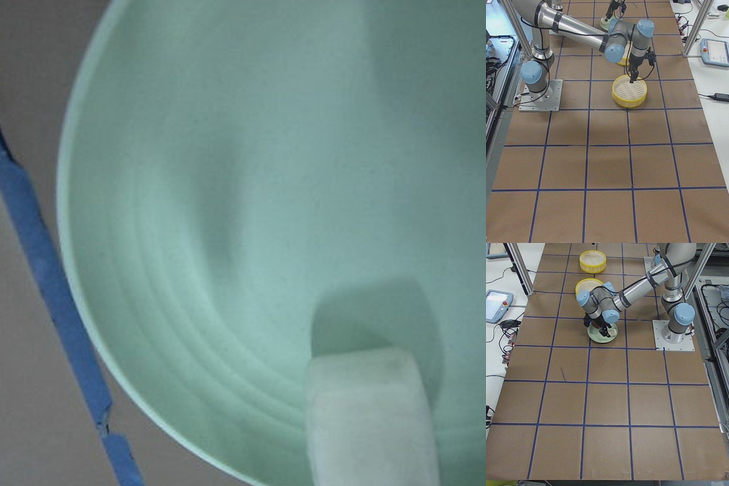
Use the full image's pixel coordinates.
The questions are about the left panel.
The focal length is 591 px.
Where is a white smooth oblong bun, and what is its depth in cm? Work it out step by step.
Location: (371, 453)
Edges: (312, 468), (436, 453)
Apparent span = √((436 − 312)² + (468 − 453)²) = 125 px
Actual span ≈ 3.6 cm
Distance = focal length × actual span ÷ apparent span = 591 × 3.6 ÷ 125 = 17.0 cm
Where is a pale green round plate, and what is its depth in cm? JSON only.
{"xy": [239, 190], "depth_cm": 15.3}
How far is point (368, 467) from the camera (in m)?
0.168
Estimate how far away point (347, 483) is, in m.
0.168
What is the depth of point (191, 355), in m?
0.179
